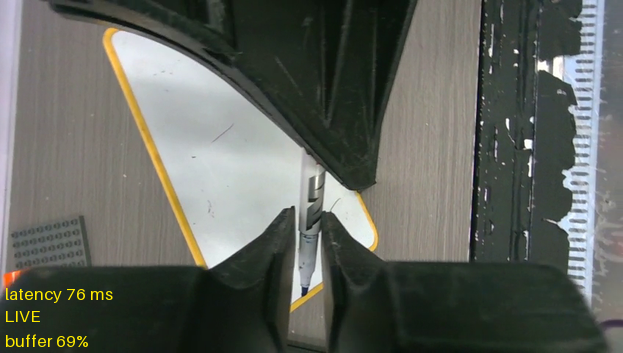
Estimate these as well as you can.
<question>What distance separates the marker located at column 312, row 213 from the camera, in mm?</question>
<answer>134</answer>
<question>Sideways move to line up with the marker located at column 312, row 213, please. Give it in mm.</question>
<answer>3 right</answer>
